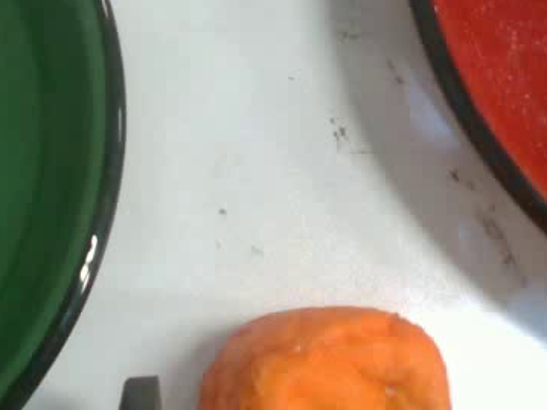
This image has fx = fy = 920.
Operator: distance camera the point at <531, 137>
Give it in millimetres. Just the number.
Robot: 259
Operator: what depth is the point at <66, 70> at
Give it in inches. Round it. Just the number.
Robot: 9
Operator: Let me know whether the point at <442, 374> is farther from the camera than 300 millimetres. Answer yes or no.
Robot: No.
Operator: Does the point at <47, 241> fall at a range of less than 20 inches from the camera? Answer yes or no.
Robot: Yes.
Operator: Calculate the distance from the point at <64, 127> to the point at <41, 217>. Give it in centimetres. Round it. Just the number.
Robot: 2
